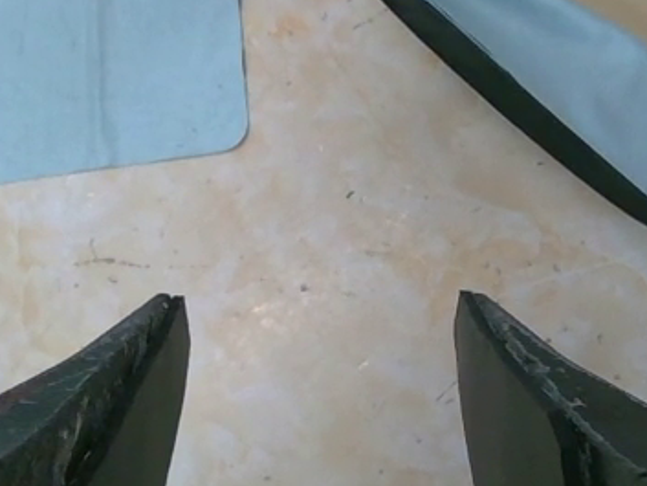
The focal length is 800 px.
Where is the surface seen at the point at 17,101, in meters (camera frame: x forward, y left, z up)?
(0.338, 0.130, 0.060)

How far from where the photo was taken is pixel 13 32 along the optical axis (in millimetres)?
342

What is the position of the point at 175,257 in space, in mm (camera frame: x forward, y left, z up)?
(318, 59, -6)

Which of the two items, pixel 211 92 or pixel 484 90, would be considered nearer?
pixel 484 90

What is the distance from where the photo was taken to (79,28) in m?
0.34

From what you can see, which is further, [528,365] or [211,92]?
[211,92]

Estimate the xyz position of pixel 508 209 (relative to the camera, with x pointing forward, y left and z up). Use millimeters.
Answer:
(295, -69, 12)

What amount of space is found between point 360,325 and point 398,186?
0.180ft

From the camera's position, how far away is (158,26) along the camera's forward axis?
0.33 metres

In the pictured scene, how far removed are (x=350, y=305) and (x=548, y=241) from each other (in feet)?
0.25

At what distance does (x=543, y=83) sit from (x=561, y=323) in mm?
87

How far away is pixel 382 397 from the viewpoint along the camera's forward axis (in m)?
0.30

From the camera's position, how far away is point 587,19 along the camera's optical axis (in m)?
0.28

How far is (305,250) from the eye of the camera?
30.8 cm

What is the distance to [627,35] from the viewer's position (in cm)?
27.3

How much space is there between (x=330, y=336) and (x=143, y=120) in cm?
11.7

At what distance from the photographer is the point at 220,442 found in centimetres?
30.7

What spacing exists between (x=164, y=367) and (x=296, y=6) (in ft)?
0.74

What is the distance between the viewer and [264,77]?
1.044 feet

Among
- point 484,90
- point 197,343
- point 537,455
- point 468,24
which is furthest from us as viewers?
point 197,343

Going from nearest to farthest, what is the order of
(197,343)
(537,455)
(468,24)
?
1. (537,455)
2. (468,24)
3. (197,343)

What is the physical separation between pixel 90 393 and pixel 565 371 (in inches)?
2.36
